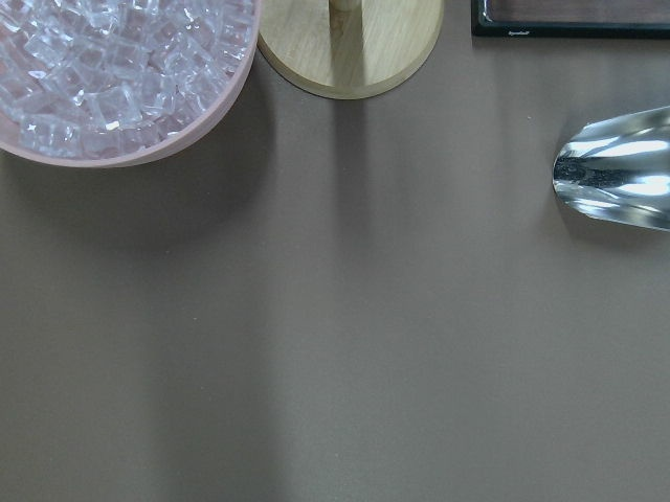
Operator: How far away from the viewer does the steel scoop at (617, 173) sit in cm? Digits only.
Robot: 36.0
Operator: At what distance from the camera does the wooden stand at (351, 46) appear in cm? Digits only.
Robot: 36.8
Operator: Point (426, 372) is less than 20 centimetres from camera, true?
Robot: No
Operator: Where along the depth axis is point (497, 317), counting from the camera in cm? Digits only.
Robot: 37.5
Operator: I'd like to know the distance between point (144, 87) and the steel scoop at (617, 173). (in cm) Digits only.
Robot: 33.9
Operator: How far is the wooden stand at (351, 46) from point (283, 128) in cm? Digits only.
Robot: 8.0
Operator: Let me know the depth of point (474, 479). (in cm) Digits only.
Robot: 36.9
Operator: How far is point (275, 420) from where the picture was taken in cm? Digits only.
Robot: 36.6
